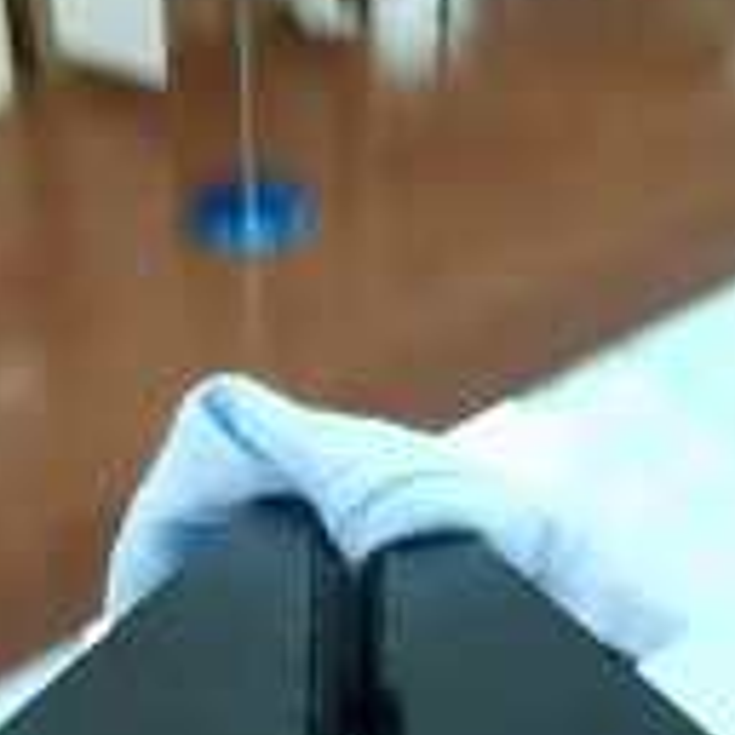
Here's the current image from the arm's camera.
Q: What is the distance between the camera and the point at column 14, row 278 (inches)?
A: It's about 62.8 in away.
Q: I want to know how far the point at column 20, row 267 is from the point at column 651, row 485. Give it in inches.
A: ~33.9 in
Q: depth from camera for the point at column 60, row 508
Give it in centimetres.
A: It's roughly 128.7 cm from the lens.
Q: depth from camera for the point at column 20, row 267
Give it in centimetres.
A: Around 161.7 cm.
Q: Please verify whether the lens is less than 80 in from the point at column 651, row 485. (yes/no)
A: Yes.
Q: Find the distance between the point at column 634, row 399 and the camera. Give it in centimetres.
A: 115.7 cm.
